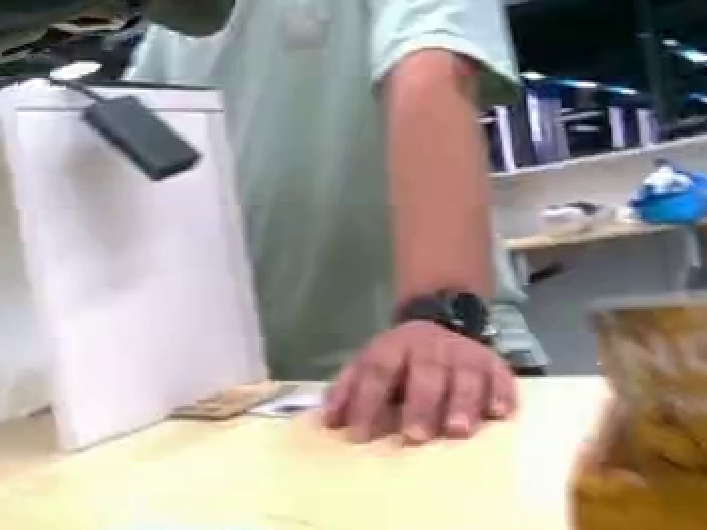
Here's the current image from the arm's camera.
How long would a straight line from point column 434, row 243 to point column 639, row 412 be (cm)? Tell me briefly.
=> Going straight from point column 434, row 243 to point column 639, row 412 covers 51.6 cm.
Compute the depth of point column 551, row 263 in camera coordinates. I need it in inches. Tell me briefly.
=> The depth of point column 551, row 263 is 126.2 in.
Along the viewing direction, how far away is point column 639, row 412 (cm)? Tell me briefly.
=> The estimated depth of point column 639, row 412 from the camera is 15.7 cm.
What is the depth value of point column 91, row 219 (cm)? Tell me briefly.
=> From the lens, point column 91, row 219 is about 60.8 cm away.
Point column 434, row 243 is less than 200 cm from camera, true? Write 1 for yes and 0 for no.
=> 1
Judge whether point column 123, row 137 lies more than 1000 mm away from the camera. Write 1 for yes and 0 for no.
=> 0
